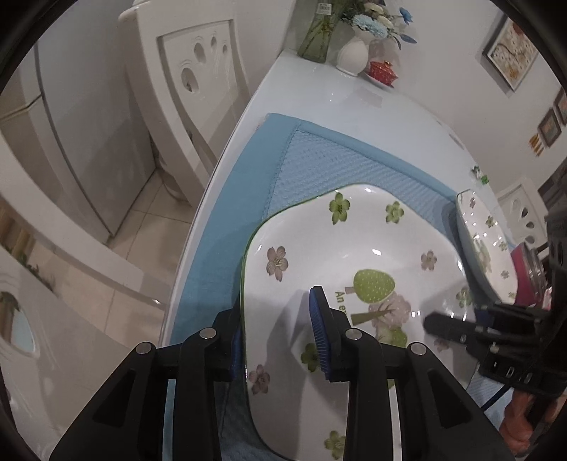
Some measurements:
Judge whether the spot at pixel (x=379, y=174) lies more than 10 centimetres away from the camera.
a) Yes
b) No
a)

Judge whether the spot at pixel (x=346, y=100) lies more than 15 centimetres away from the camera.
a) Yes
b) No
a)

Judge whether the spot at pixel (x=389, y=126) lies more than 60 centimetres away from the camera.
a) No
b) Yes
a)

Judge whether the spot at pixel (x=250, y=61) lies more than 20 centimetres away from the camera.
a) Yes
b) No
a)

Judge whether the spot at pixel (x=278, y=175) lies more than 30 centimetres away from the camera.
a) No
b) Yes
a)

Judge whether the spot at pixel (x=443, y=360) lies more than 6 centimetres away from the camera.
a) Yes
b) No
a)

